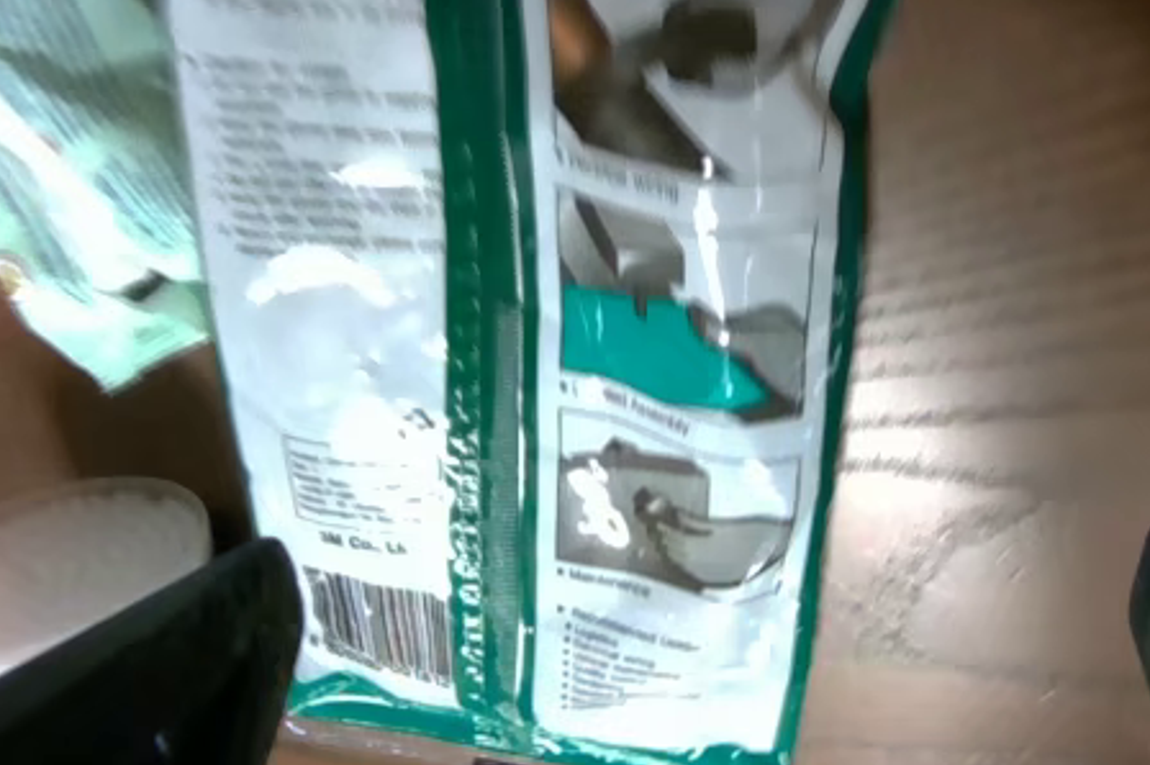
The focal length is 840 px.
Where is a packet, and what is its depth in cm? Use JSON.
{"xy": [535, 288], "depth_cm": 15.4}
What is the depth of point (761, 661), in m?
0.191
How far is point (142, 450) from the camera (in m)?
0.237
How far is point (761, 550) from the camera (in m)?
0.172
